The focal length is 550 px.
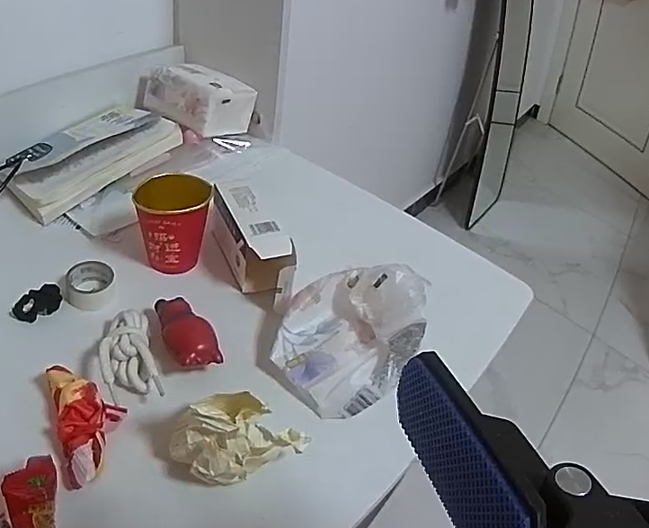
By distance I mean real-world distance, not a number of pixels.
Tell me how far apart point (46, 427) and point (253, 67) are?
0.517 metres

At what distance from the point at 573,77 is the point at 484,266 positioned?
2667mm

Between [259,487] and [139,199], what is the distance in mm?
284

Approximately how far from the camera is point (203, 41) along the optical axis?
0.723m

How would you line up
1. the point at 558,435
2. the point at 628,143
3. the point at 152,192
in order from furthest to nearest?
the point at 628,143 > the point at 558,435 > the point at 152,192

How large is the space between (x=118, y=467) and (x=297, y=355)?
168 mm

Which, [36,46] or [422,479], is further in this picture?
[422,479]

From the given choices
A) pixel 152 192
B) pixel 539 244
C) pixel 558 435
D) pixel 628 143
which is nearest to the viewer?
pixel 152 192

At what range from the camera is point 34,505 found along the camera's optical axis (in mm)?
265

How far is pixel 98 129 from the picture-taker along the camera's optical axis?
62.9cm

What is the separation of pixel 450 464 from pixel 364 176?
145.0 centimetres

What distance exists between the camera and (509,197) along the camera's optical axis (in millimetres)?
2265

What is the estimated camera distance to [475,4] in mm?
1647

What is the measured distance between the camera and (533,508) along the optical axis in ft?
0.251

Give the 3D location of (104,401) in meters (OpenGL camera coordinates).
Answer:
(-0.166, -0.110, -0.397)

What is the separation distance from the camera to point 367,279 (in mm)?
470

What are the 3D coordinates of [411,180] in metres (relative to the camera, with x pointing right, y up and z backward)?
(0.297, 0.270, -1.825)

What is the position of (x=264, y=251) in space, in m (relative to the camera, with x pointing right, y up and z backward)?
(-0.052, 0.011, -0.477)

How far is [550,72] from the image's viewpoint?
112.20 inches

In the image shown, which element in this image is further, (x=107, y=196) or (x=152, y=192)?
(x=107, y=196)

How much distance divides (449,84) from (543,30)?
3.977 feet

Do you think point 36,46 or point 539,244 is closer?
point 36,46

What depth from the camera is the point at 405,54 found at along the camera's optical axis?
4.563ft
